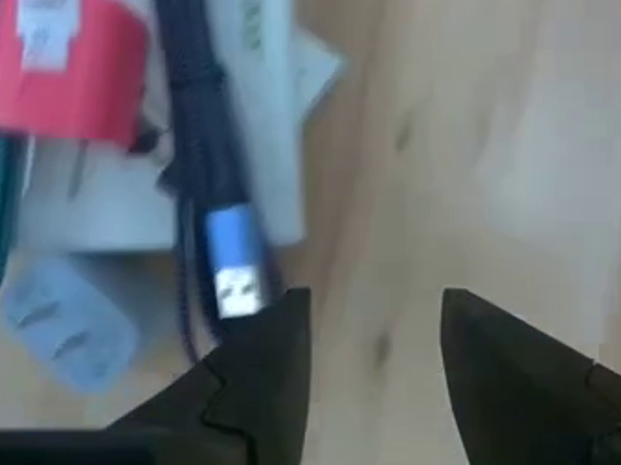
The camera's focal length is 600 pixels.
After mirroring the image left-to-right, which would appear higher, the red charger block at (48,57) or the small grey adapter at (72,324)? the red charger block
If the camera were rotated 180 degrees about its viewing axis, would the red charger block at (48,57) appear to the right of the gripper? yes
